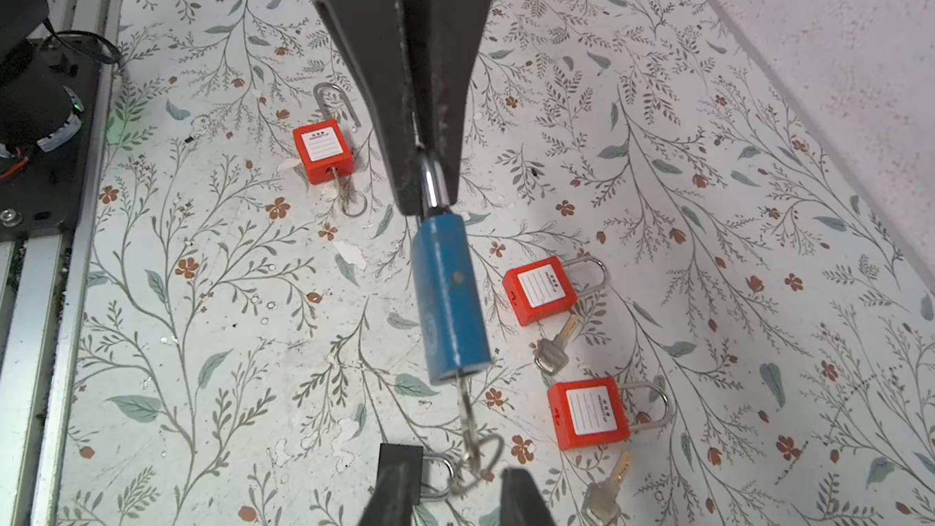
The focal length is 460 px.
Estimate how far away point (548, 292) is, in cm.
35.4
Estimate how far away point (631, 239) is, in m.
0.413
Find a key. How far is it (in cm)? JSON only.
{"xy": [551, 351], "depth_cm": 34.8}
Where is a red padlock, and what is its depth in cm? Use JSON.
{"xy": [587, 408], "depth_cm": 31.4}
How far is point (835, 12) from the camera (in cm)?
52.3
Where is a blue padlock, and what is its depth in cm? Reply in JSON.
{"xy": [450, 314], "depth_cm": 10.4}
